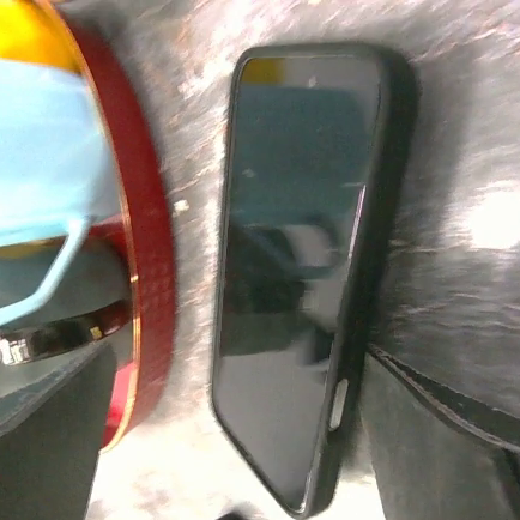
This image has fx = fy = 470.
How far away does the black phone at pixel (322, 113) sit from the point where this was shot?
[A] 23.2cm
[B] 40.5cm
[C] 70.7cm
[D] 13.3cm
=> D
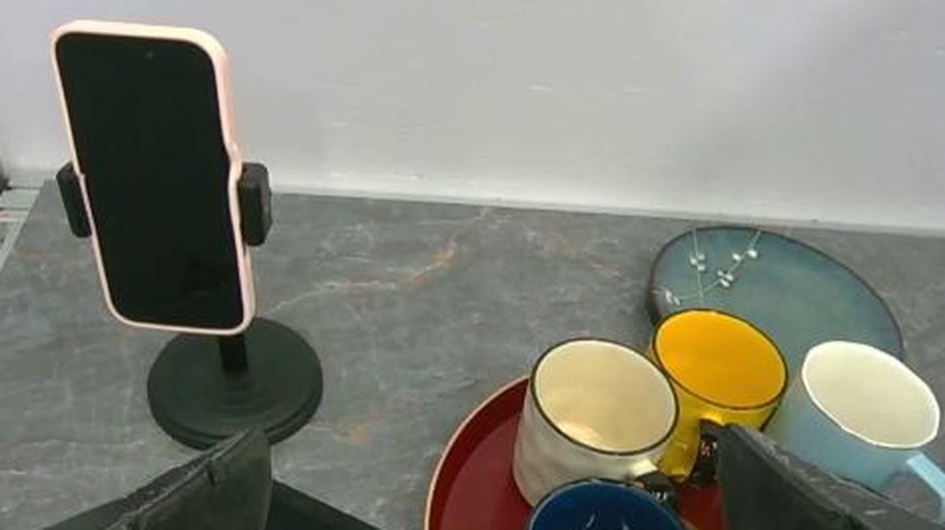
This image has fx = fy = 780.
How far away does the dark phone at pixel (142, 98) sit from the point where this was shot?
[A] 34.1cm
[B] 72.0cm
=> A
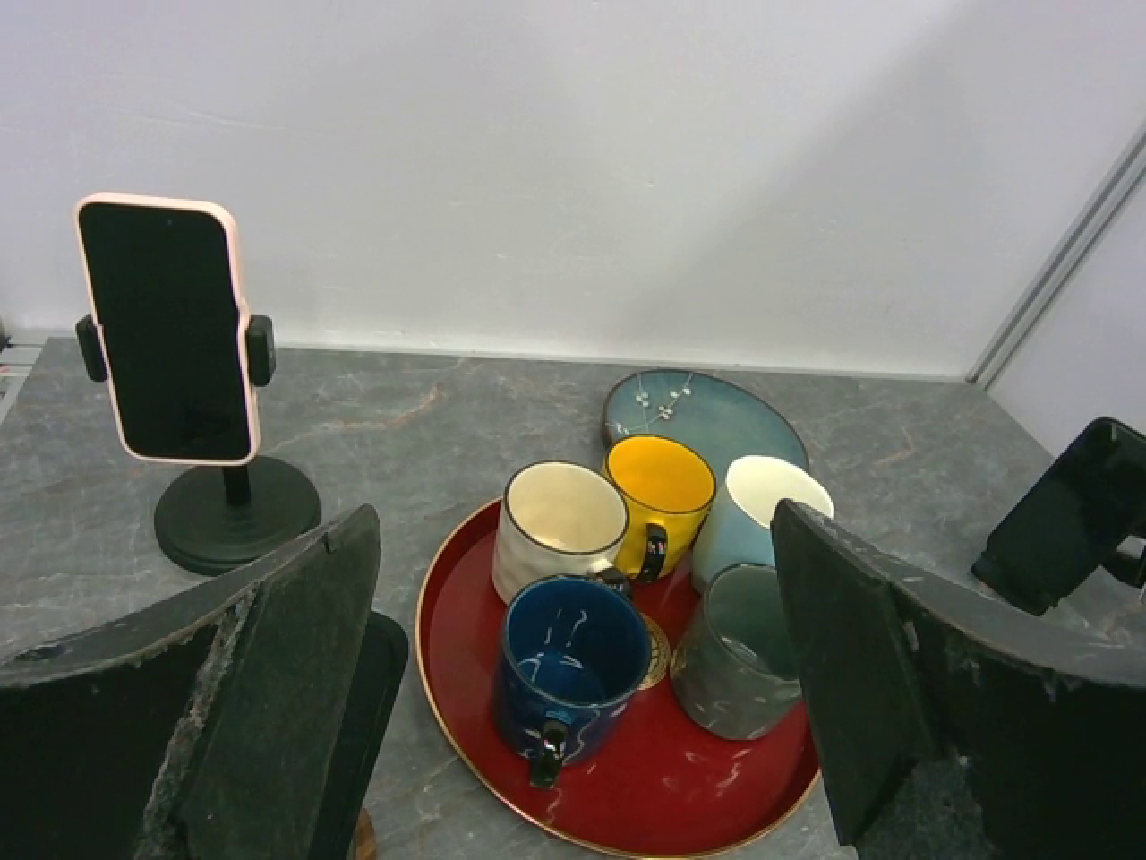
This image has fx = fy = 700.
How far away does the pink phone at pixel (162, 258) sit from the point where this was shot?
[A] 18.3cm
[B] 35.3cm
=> B
